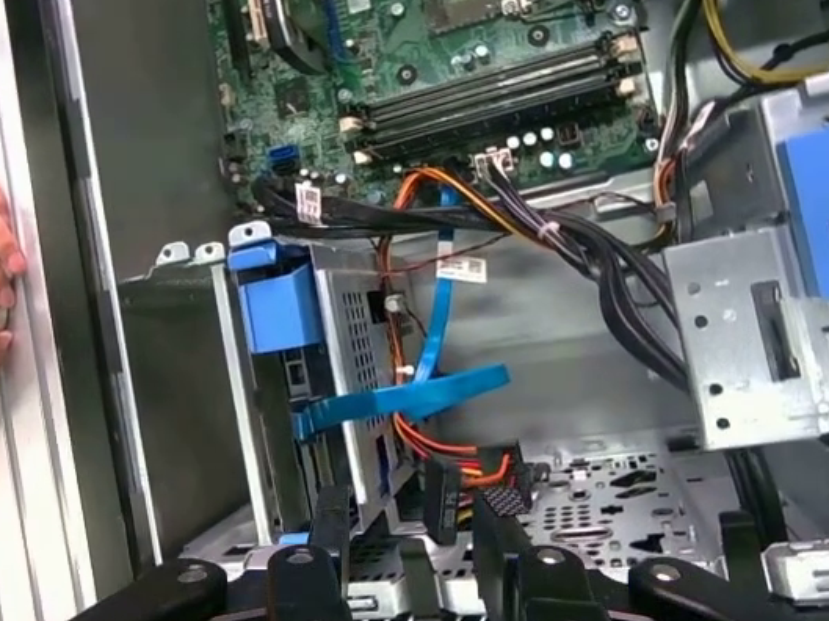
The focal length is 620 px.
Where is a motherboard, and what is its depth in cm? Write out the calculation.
Location: (397, 32)
Edges: (216, 56), (635, 15)
Span in the image = √((635 - 216)² + (56 - 15)²) = 421 px
Actual span ≈ 25.0 cm
Distance = focal length · actual span / span in the image = 620 · 25.0 / 421 = 36.8 cm
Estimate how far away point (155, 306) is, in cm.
29.8
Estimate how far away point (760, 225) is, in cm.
19.2
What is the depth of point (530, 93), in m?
0.33
